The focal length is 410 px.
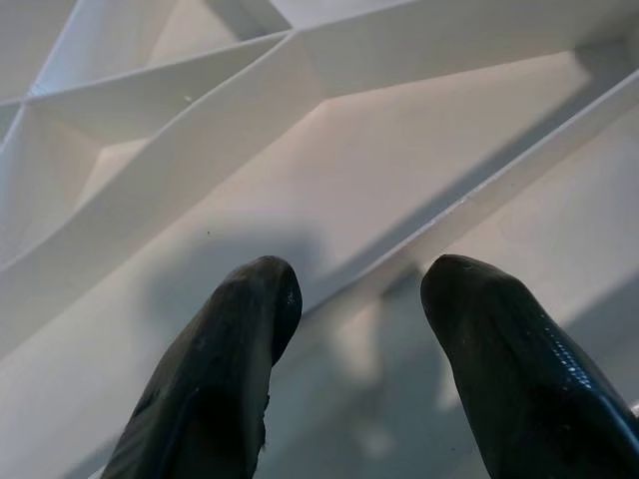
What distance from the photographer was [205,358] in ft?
0.21

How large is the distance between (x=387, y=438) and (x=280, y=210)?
8.7cm

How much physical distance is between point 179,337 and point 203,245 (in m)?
0.09

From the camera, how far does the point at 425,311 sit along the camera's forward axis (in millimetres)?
103

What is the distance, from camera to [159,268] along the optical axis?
164 mm

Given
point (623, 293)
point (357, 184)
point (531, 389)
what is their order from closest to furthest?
point (531, 389) < point (623, 293) < point (357, 184)

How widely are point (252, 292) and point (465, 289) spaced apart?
42mm

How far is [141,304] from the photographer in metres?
0.16

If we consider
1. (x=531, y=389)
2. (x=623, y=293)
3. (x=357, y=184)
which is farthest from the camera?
(x=357, y=184)

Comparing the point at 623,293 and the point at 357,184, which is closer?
the point at 623,293

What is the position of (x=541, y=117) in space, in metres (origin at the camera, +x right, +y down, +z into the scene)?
(0.069, -0.039, 0.129)

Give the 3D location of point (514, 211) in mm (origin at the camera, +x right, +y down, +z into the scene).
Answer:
(57, -9, 121)

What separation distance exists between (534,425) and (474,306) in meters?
0.02

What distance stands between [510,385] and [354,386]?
0.06 metres

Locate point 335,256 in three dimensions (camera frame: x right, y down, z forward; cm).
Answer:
(0.4, 0.6, 13.9)

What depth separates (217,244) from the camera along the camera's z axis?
0.525 feet

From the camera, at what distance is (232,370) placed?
0.06 metres

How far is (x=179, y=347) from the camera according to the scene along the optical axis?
68 mm

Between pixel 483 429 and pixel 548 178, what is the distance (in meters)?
0.08

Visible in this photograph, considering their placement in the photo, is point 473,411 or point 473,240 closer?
point 473,411

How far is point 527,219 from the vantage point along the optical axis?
12.0 centimetres

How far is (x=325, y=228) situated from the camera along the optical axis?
145 mm

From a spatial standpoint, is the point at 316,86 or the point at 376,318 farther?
the point at 316,86
